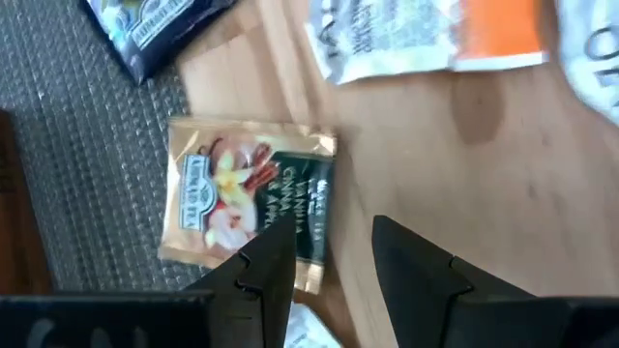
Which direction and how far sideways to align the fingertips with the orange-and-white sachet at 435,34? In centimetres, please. Should be 3.2 centimetres to the right.
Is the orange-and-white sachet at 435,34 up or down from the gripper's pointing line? It's up in the gripper's frame.
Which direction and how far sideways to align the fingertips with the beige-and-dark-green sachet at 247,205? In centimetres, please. Should be 3.7 centimetres to the left.
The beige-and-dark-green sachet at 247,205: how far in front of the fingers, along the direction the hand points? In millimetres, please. About 23 millimetres, forward only.
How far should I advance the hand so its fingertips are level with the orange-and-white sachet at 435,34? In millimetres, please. Estimated 19 millimetres.
